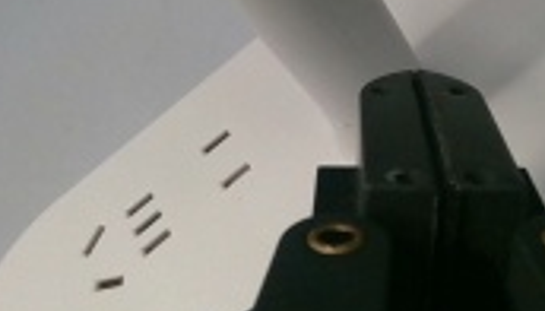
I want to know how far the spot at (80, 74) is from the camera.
It's about 26.6 cm away.
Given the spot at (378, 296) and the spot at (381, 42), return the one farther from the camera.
The spot at (381, 42) is the more distant one.
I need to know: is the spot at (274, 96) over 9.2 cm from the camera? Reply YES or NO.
YES
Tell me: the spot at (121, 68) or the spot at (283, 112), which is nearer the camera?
The spot at (283, 112) is closer to the camera.
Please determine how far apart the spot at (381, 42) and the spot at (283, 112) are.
roughly 6.3 cm
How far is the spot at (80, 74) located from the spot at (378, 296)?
They're about 22.4 cm apart.
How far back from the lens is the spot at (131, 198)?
Looks like 17.9 cm.
